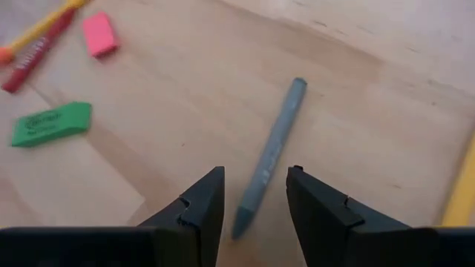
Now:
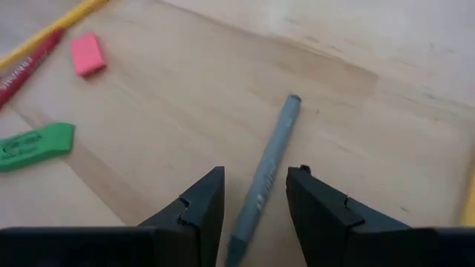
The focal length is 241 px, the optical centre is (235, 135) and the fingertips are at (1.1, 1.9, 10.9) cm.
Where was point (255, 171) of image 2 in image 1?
[262, 149]
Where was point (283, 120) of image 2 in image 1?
[288, 103]
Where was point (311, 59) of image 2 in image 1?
[318, 44]
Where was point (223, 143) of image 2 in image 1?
[231, 123]
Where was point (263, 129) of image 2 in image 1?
[269, 110]
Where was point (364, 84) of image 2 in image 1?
[369, 69]
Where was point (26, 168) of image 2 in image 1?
[47, 144]
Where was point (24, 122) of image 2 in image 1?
[43, 101]
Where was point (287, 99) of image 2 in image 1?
[293, 82]
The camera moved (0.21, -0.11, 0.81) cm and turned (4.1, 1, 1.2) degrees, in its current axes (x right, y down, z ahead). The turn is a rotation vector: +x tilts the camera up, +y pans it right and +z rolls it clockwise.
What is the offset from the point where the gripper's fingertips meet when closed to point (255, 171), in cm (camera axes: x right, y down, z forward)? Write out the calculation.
In image 1: (262, 149)
Lens distortion: small
Without the rotation = (262, 149) rotated by (-4.1, -1, -1.2) degrees = (258, 166)
Parallax in y = 166 - 171 = -5 px, too small to triangulate
Depth ~ 11.3 cm
Right of the camera = (x - centre x) * depth / focal length = (255 - 235) * 11.3 / 241 = 0.9 cm
Down from the camera = (y - centre y) * depth / focal length = (171 - 135) * 11.3 / 241 = 1.7 cm
From the fingertips = (right, down, depth) - fingertips = (0.9, 1.7, 11.3) - (1.1, 1.9, 10.9) = (-0.2, -0.2, 0.4) cm
If I closed now, would that point be between the fingertips? yes
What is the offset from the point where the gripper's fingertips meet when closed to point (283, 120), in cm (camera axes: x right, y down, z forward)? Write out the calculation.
In image 1: (288, 103)
Lens distortion: small
Without the rotation = (288, 103) rotated by (-4.1, -1, -1.2) degrees = (283, 119)
Parallax in y = 119 - 120 = -1 px, too small to triangulate
Depth ~ 12.2 cm
Right of the camera = (x - centre x) * depth / focal length = (283 - 235) * 12.2 / 241 = 2.4 cm
Down from the camera = (y - centre y) * depth / focal length = (120 - 135) * 12.2 / 241 = -0.8 cm
From the fingertips = (right, down, depth) - fingertips = (2.4, -0.8, 12.2) - (1.1, 1.9, 10.9) = (1.3, -2.7, 1.3) cm
If I closed now, would that point be between the fingertips? no
